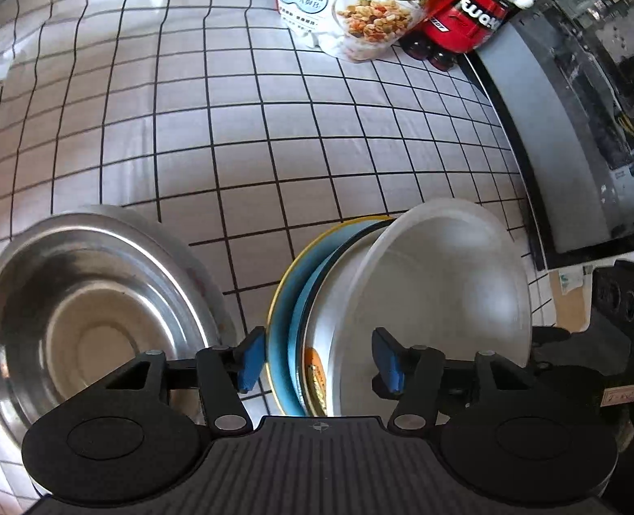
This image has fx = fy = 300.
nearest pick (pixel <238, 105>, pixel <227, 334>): pixel <227, 334>
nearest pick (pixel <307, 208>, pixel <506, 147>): pixel <307, 208>
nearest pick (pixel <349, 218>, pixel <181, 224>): pixel <181, 224>
